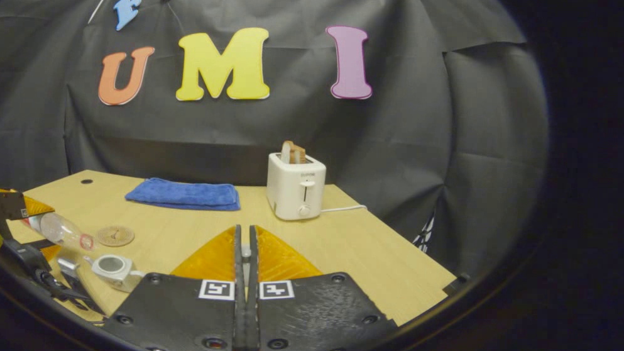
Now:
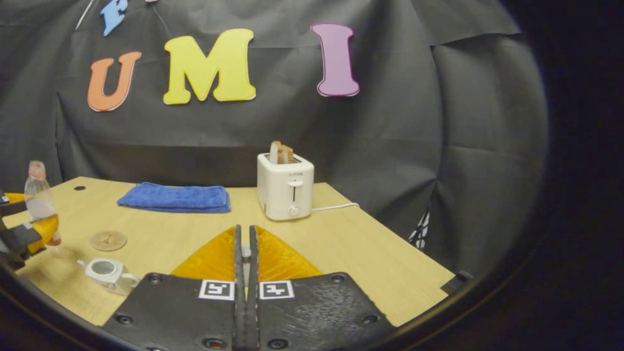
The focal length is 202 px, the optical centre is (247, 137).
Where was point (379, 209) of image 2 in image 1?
[386, 212]
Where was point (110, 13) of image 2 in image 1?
[123, 8]
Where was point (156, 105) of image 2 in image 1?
[169, 101]
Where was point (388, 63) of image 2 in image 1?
[400, 68]
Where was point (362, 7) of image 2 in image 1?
[377, 10]
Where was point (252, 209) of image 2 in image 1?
[262, 208]
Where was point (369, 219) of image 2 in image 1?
[376, 222]
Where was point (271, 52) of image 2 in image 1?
[286, 52]
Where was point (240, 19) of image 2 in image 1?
[255, 18]
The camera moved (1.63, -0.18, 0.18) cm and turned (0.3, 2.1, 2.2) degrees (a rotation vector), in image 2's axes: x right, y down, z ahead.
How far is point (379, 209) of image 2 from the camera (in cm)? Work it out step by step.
Same point in image 1: (386, 212)
Lens distortion: too large to triangulate
Estimated depth: about 57.1 cm
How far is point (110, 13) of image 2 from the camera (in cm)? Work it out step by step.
Same point in image 1: (123, 8)
Lens distortion: too large to triangulate
Estimated depth: about 79.7 cm
